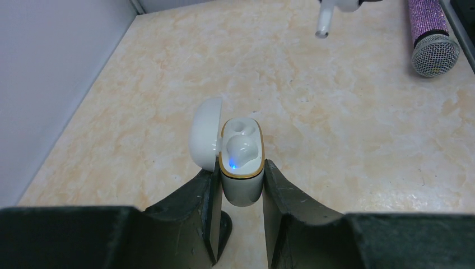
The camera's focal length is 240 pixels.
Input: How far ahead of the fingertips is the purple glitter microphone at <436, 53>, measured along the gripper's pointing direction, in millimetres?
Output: About 201 mm
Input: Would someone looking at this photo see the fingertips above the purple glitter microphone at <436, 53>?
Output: No
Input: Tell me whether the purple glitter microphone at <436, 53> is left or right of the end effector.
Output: Right
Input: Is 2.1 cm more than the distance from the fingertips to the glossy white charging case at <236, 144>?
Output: No
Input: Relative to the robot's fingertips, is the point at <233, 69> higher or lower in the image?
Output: Higher
